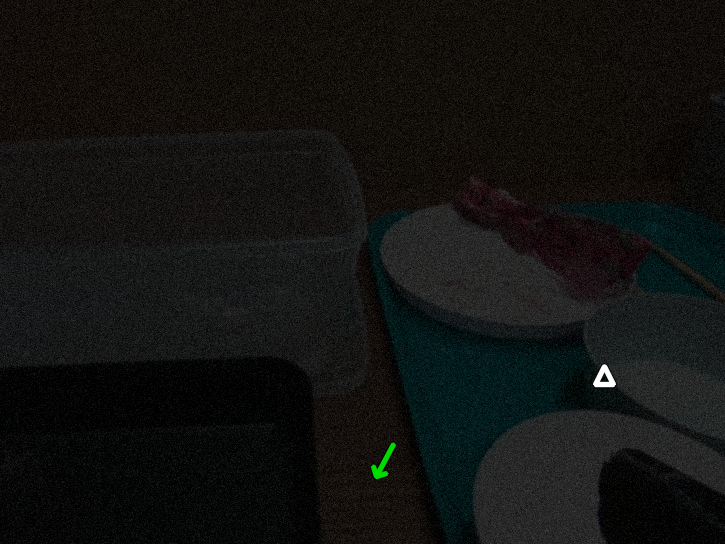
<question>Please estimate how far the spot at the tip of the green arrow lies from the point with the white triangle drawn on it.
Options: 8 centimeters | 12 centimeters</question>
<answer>12 centimeters</answer>
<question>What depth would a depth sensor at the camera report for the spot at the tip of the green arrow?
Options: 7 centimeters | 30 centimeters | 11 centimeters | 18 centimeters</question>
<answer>30 centimeters</answer>
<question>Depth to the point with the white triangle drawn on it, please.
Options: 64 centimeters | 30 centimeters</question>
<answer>30 centimeters</answer>
